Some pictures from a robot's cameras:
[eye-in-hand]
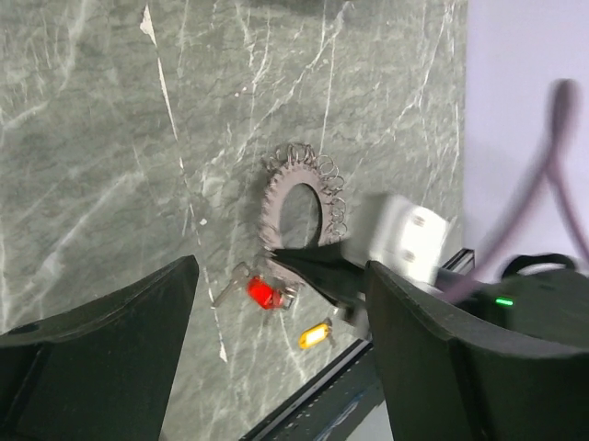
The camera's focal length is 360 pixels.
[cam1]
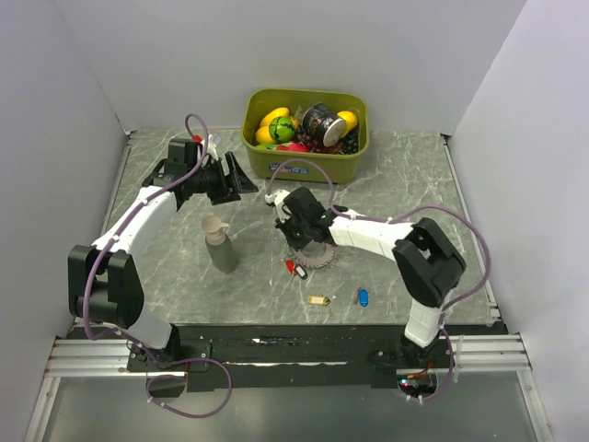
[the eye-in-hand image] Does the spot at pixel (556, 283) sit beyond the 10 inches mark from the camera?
no
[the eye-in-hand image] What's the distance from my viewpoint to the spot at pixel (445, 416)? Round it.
3 inches
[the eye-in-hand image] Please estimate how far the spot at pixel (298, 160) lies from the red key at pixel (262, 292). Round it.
6 inches
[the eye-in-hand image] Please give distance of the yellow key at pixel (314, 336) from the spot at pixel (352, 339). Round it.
4 inches
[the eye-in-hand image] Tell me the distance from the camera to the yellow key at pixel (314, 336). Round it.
18 inches
